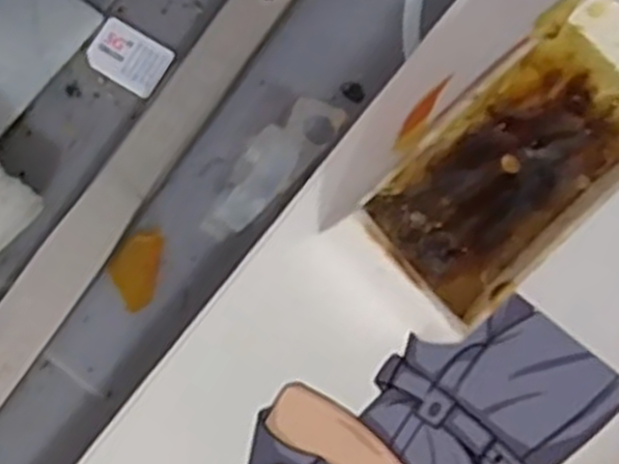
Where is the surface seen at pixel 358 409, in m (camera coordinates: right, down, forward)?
(0.006, 0.024, 0.114)

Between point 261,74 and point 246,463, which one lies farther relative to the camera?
point 261,74

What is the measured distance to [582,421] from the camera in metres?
0.122

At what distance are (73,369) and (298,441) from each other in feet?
0.113

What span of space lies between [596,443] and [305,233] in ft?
0.162

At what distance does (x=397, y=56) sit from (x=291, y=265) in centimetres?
4.2

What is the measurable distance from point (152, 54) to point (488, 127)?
52mm

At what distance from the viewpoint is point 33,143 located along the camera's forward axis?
0.121 m

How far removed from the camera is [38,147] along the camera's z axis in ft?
0.396

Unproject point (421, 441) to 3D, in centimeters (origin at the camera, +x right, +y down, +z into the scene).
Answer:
(1.5, 2.9, 11.6)

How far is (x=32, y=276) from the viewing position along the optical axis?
0.115 m

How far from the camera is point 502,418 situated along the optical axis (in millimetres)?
119

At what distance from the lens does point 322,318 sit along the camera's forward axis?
11.6cm

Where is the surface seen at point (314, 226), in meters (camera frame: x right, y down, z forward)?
(0.000, -0.001, 0.117)

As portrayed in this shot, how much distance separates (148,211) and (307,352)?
3.2 cm

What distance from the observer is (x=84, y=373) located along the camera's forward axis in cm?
11.6

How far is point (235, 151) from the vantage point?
12.7 centimetres

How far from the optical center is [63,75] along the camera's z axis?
0.406 ft
